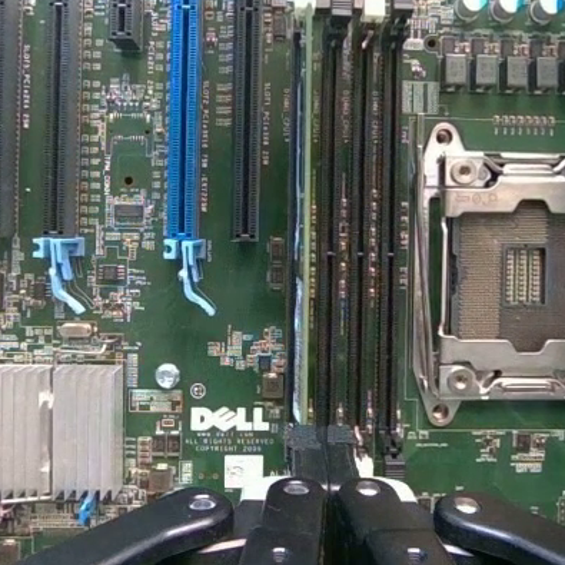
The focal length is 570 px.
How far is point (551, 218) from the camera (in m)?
0.19
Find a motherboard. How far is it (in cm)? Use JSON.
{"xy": [218, 170], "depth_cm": 19.3}
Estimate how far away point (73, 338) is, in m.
0.19
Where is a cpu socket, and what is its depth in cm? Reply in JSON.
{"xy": [527, 281], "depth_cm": 19.5}
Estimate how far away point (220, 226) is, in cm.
19.3
